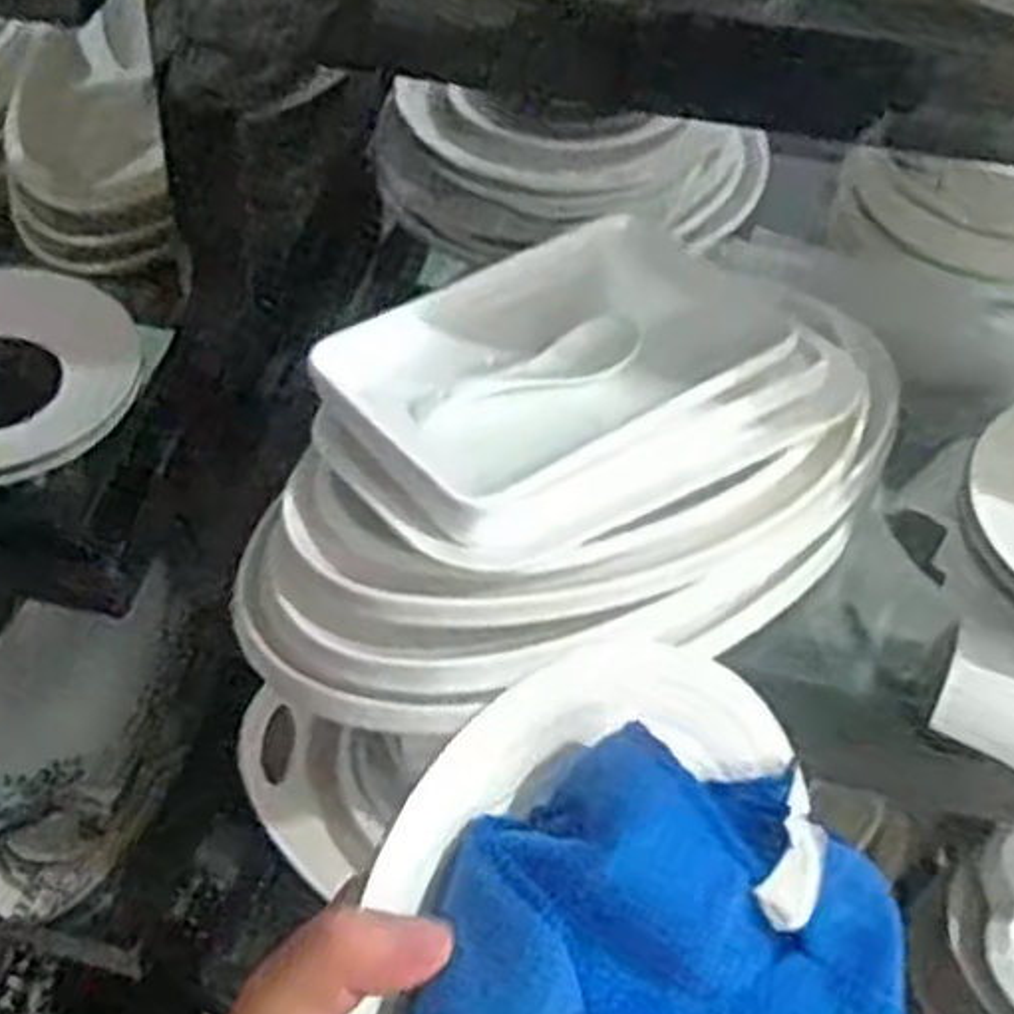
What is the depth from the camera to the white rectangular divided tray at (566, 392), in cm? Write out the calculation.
Opposite edges: (353, 486), (784, 297)
Actual size across the line of sight ≈ 26.4 cm
Size in pixels = √((784 - 353)² + (486 - 297)²) = 471 px
Focal length ≈ 1340 px
Distance from the camera = focal length × actual size / size in pixels = 1340 × 26.4 / 471 = 75.1 cm
